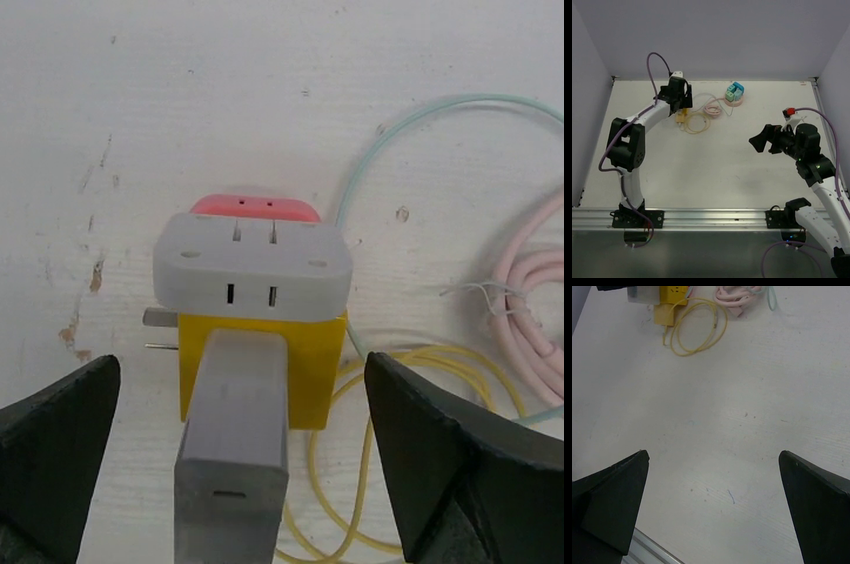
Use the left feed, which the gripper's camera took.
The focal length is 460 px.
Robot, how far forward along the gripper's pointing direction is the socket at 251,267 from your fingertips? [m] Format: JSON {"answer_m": 0.017}
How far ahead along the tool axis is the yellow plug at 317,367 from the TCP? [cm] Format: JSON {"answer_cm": 0.8}
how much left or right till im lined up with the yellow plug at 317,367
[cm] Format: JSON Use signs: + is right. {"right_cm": 2.6}
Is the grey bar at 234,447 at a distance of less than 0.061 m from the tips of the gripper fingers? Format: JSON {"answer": true}
